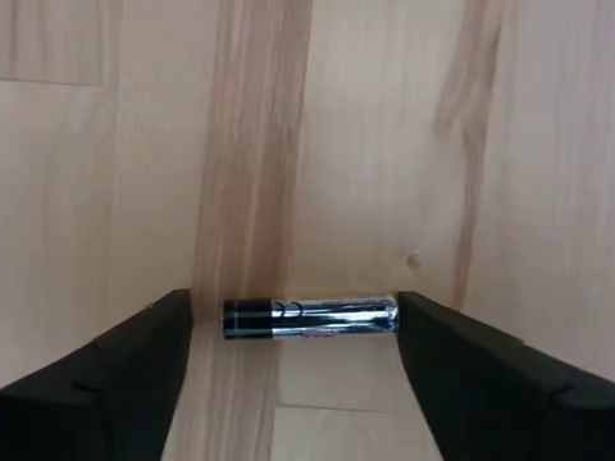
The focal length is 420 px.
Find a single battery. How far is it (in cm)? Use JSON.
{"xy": [309, 318], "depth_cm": 9.9}
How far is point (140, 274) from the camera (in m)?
0.10
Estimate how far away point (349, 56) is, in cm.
9.6
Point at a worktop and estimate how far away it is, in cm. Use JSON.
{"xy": [37, 192], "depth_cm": 9.8}
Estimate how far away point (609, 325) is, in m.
0.10
